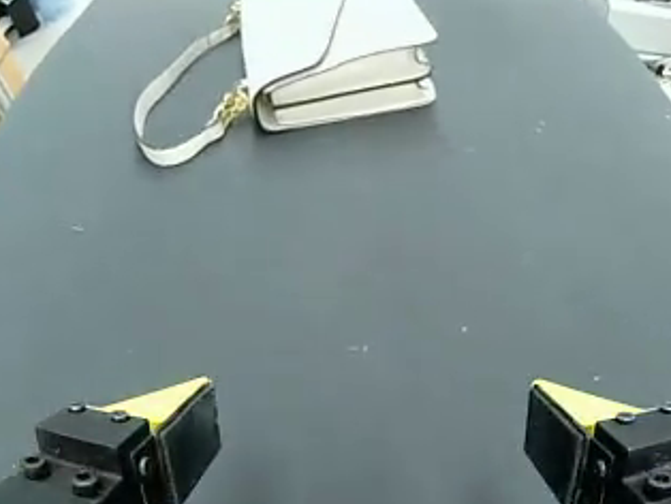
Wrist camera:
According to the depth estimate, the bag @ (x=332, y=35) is 11.7 inches from the camera.
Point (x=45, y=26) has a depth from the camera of 108.2 inches.
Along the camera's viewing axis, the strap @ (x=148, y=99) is 14.7 inches out.
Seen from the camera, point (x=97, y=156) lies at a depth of 13.4 inches.
